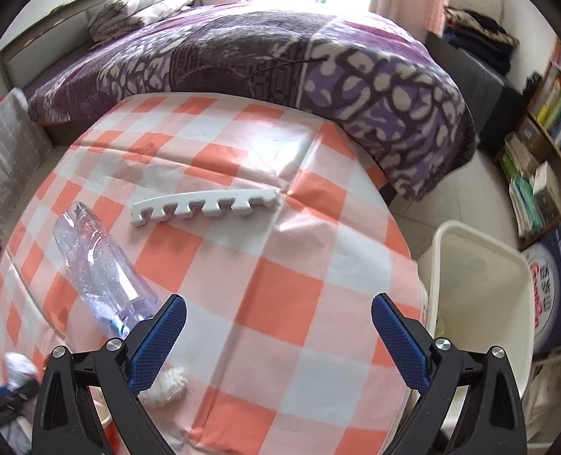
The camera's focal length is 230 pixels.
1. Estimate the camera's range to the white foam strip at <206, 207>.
0.195 m.
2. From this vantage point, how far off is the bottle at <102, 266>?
0.133 m.
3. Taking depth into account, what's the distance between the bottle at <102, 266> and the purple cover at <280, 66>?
0.354 m.
